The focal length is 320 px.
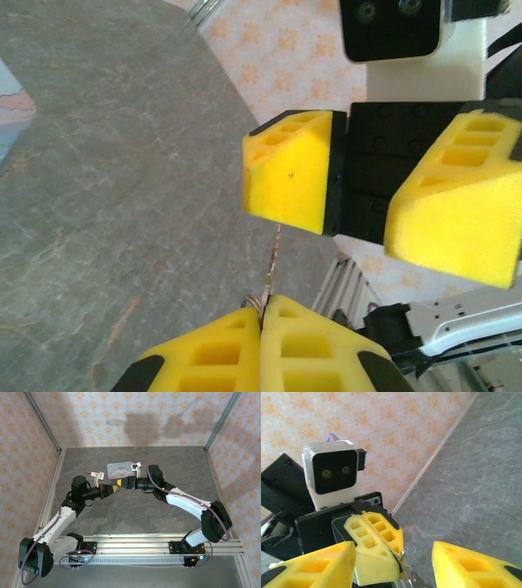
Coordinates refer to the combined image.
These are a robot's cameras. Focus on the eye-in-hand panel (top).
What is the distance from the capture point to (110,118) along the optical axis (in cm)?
41.4

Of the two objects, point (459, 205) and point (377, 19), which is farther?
point (377, 19)

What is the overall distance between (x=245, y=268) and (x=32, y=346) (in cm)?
28.0

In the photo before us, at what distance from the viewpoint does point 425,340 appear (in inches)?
16.43

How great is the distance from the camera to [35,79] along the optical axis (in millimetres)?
355

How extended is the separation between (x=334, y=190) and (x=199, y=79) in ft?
1.89

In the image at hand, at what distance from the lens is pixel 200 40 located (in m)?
0.76

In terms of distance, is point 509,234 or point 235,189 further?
point 235,189

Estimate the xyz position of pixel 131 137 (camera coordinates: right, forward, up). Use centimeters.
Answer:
(-16.8, 42.7, 8.0)

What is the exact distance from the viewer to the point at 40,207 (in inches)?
11.49

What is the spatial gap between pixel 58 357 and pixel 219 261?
0.720ft

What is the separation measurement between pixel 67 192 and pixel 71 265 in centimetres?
7.6

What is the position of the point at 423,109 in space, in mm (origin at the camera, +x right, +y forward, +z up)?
(71, 137, 37)

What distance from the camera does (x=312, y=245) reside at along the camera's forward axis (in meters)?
0.68

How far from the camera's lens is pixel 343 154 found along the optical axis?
0.16 m

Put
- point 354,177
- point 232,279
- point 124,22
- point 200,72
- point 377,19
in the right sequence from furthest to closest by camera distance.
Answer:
point 200,72 > point 124,22 > point 232,279 > point 354,177 > point 377,19

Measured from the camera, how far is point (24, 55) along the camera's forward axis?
0.36m

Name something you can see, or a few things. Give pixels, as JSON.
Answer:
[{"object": "thin silvery metal key", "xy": [275, 257]}]
